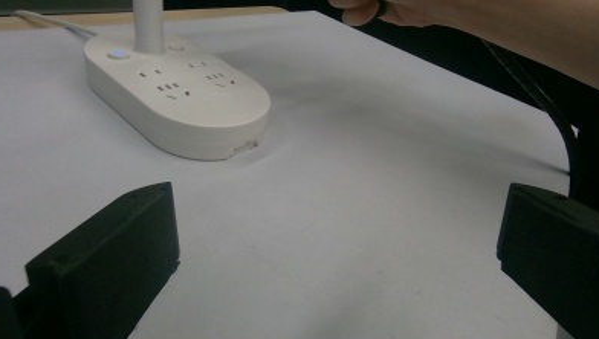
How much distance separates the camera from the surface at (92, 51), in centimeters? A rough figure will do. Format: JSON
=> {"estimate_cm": 27}
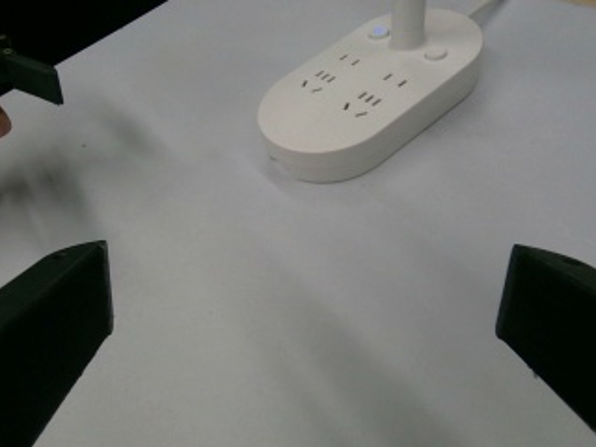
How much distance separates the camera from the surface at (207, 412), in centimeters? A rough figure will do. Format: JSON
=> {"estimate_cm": 20}
